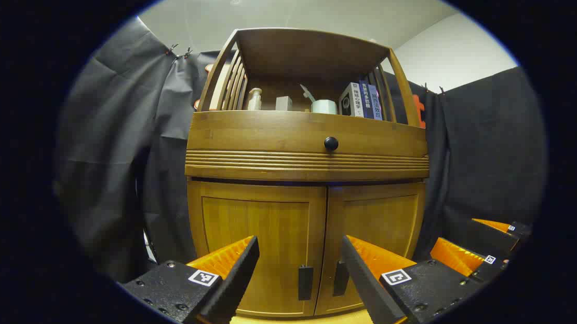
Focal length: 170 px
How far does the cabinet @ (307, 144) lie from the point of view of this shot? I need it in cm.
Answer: 28.9 cm
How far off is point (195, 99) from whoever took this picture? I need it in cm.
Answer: 67.0 cm
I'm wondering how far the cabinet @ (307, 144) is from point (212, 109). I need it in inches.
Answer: 23.6 in
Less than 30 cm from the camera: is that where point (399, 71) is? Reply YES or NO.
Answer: NO
